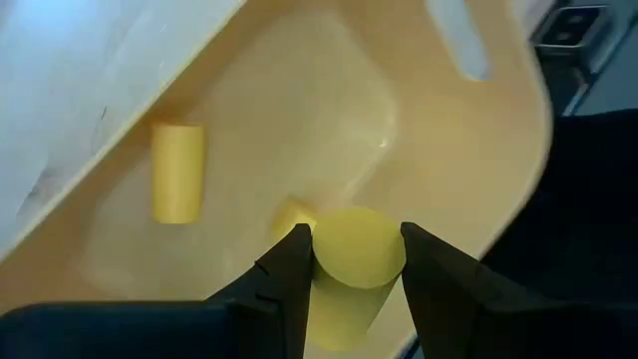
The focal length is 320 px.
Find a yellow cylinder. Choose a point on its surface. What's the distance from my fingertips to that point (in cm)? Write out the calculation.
Where the fingertips would meet: at (351, 238), depth ≈ 11.0 cm
Yellow cylinder: at (177, 144), depth ≈ 18.7 cm
Ahead = object depth - fingertip depth = 18.7 - 11.0 = 7.7 cm
Right of the fingertips ≈ -9.4 cm
Down from the fingertips ≈ -4.1 cm
Total distance = √(ahead² + right² + down²) = √(7.7² + (-9.4)² + (-4.1)²) = 12.8 cm
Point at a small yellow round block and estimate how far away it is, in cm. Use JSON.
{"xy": [357, 239], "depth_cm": 9.5}
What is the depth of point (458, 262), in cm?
7.5
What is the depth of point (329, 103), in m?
0.252
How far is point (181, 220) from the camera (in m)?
0.206
